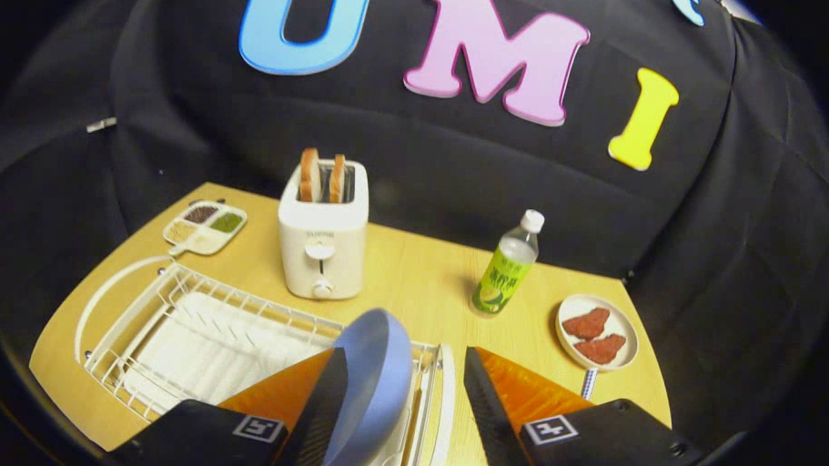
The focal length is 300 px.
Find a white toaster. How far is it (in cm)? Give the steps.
Location: (323, 227)
Edges: (279, 229), (366, 229)
Size in pixels = 366 - 279 = 87 px
Real size ≈ 11.2 cm
Distance from the camera = focal length × real size / size in pixels = 300 × 11.2 / 87 = 38.6 cm
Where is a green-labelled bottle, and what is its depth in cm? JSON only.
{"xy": [518, 249], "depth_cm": 39.0}
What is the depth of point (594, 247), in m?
0.742
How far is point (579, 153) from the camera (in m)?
0.581
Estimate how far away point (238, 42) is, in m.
0.442
